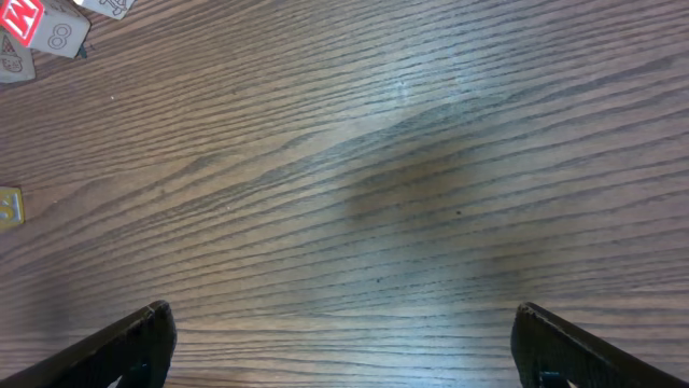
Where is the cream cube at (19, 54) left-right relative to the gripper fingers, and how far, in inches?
left 9.4in
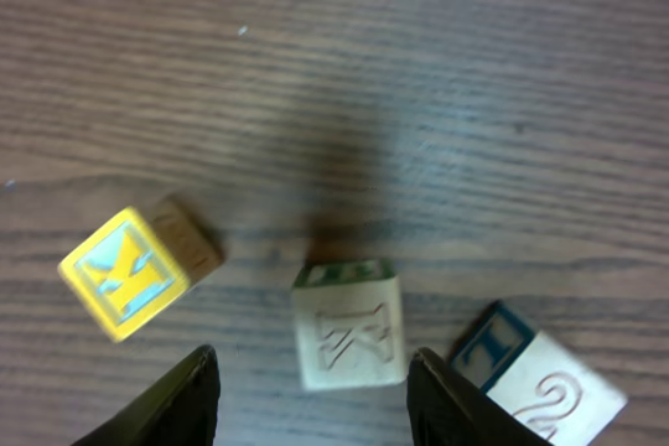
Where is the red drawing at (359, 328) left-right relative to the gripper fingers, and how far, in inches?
right 0.5in
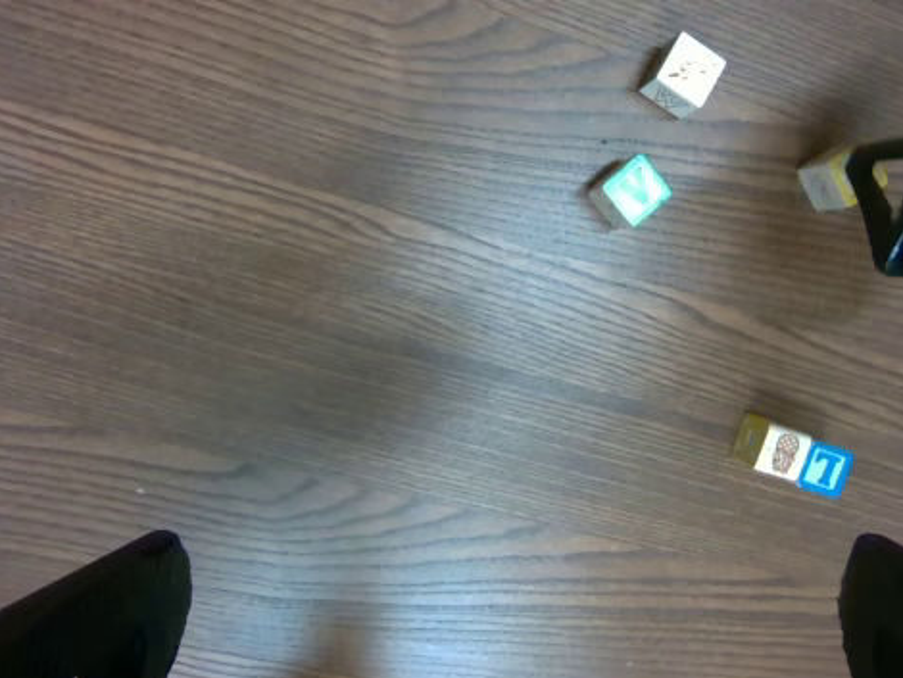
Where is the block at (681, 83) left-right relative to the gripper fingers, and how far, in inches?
right 3.7in
